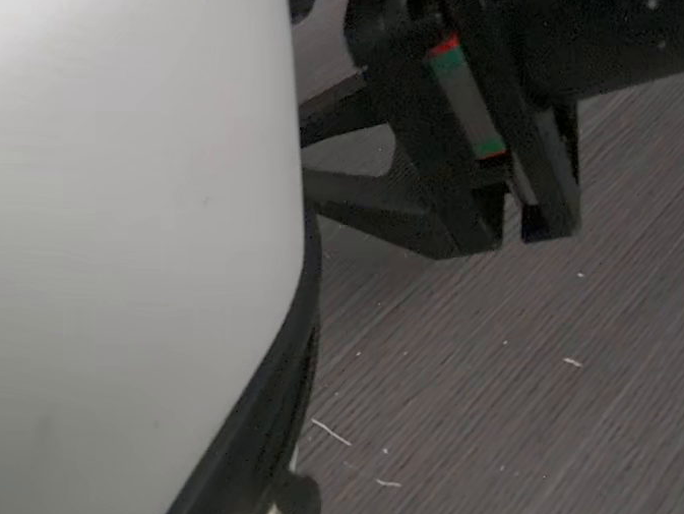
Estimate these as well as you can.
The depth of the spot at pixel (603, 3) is 13.0 cm.
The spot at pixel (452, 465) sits 23.5 cm from the camera.
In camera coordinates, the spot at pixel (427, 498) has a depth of 22.8 cm.
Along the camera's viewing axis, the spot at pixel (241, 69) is 7.1 cm out.
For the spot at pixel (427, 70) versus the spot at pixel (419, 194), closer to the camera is the spot at pixel (427, 70).
